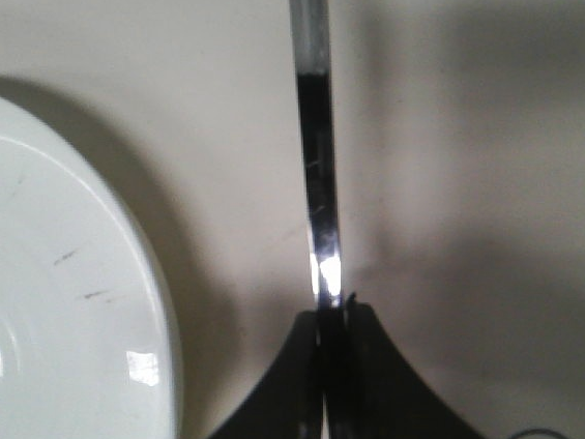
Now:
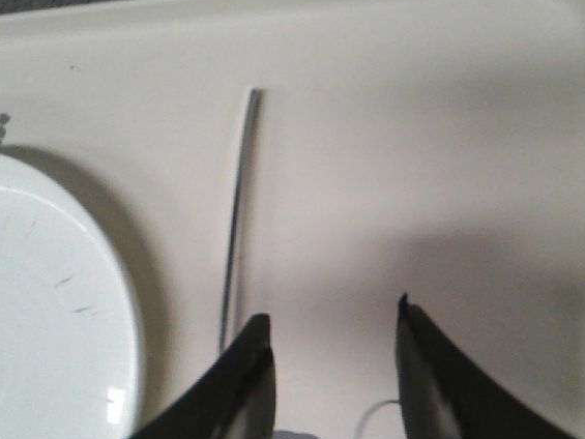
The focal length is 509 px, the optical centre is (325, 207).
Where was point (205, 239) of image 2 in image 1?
[250, 198]
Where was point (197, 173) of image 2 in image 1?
[235, 107]
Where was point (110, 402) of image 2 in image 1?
[133, 412]
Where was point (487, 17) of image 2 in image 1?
out of view
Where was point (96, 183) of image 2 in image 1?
[100, 125]
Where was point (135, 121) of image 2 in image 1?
[147, 38]
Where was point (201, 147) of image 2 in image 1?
[239, 71]
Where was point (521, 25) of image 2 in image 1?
out of view
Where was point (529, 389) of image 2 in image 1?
out of view
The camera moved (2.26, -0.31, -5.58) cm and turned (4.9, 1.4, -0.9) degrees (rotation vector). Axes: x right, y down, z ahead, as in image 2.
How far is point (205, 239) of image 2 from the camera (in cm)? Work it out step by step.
Same point in image 1: (250, 198)
Lens distortion: small
Without the rotation = (250, 198) rotated by (-4.9, -1.4, 0.9) degrees = (237, 240)
Shift in x = 237 - 205 = 32 px
Pixels from centre = 237 - 325 = -88 px
Depth = (focal length * move right - pixels from centre * move ahead) / shift = (509 * 2.26 - (-88) * (-5.58)) / 32 = (1150.34 - 491.04) / 32 = 659.3 / 32 = 20.6 cm
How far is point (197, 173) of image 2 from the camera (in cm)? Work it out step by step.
Same point in image 1: (235, 107)
Lens distortion: small
Without the rotation = (235, 107) rotated by (-4.9, -1.4, 0.9) degrees = (225, 150)
Shift in x = 225 - 197 = 28 px
Pixels from centre = 225 - 325 = -100 px
Depth = (focal length * move right - pixels from centre * move ahead) / shift = (509 * 2.26 - (-100) * (-5.58)) / 28 = (1150.34 - 558) / 28 = 592.34 / 28 = 21.2 cm
